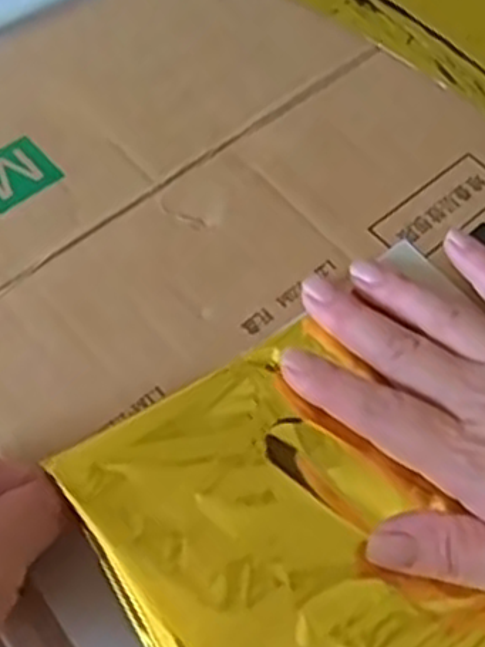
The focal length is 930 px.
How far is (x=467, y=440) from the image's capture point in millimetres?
317

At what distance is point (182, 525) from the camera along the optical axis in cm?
31.4

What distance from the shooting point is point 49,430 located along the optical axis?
350 millimetres

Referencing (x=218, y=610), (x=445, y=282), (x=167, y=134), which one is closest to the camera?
(x=218, y=610)

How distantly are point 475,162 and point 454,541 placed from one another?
0.586ft

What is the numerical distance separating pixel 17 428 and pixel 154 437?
0.057m

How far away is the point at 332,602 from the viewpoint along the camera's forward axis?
0.310 metres

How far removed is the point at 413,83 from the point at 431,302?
0.135 m

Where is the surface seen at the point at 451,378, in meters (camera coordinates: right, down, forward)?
(0.075, 0.019, 0.333)

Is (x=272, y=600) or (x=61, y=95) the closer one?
(x=272, y=600)

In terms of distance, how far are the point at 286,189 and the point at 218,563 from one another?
16.8cm

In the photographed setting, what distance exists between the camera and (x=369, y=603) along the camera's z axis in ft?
1.019

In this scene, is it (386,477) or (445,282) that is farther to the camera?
(445,282)

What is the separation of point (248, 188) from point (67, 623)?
7.40 inches

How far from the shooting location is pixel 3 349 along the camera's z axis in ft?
1.210

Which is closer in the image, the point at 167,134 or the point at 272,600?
the point at 272,600

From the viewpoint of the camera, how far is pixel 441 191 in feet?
1.324

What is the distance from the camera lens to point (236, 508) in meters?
0.321

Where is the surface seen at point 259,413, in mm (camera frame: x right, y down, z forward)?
(6, 32, 346)

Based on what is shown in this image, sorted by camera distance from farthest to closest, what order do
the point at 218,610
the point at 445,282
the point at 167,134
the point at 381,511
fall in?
the point at 167,134 > the point at 445,282 > the point at 381,511 > the point at 218,610

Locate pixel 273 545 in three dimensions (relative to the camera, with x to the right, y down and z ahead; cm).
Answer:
(1.1, 7.2, 31.7)

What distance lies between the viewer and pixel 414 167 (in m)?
0.410
